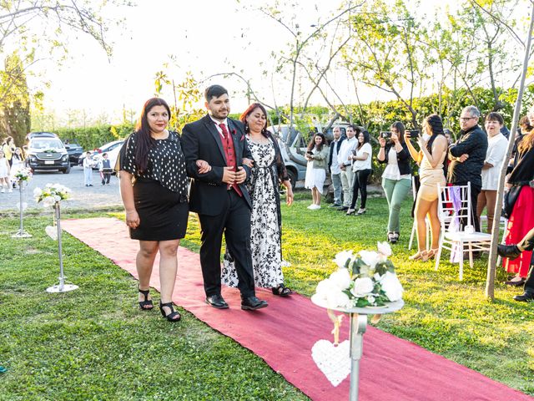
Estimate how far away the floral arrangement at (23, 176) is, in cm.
907.0
